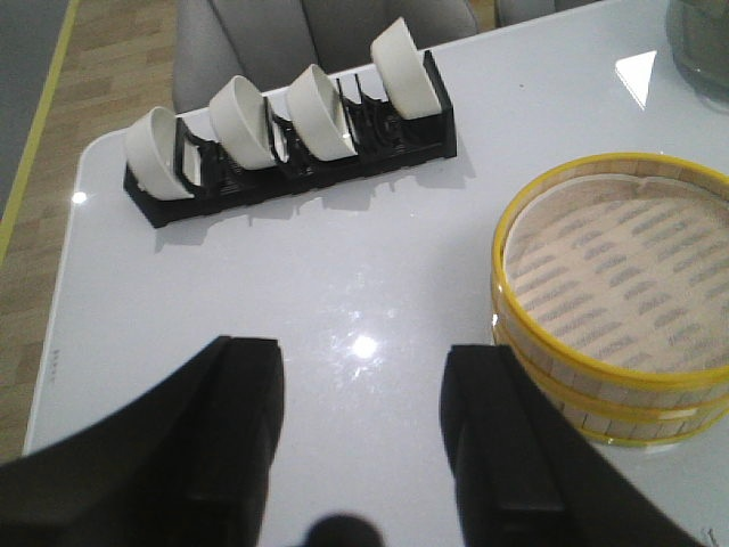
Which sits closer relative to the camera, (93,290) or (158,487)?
(158,487)

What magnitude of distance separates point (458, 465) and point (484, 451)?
0.018 m

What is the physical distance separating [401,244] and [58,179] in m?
1.870

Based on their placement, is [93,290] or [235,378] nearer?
[235,378]

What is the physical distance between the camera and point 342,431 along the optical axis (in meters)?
0.519

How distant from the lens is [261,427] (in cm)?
9.0

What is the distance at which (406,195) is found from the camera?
677mm

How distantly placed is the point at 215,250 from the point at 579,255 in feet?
1.363

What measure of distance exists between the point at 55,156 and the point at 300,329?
6.480 ft

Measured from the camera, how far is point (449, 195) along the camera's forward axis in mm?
665

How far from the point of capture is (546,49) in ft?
2.589

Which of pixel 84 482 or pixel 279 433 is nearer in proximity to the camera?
pixel 84 482

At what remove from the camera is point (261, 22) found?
0.903 meters

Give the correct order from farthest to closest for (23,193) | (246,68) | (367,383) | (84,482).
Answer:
(23,193) → (246,68) → (367,383) → (84,482)

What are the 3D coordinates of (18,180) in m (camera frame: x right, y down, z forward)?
(-1.277, -0.249, 2.076)

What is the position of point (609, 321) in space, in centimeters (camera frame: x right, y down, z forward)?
(19.1, 5.7, 43.8)

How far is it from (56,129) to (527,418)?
2.571 meters

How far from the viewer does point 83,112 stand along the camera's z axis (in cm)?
230.0

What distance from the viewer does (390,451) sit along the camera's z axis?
50.1 centimetres

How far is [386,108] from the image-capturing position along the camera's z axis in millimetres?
737

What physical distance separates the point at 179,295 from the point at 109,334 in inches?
3.33

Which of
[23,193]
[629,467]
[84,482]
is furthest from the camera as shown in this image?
[23,193]

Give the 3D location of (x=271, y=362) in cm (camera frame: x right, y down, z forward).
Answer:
(-1.8, 2.2, 10.6)
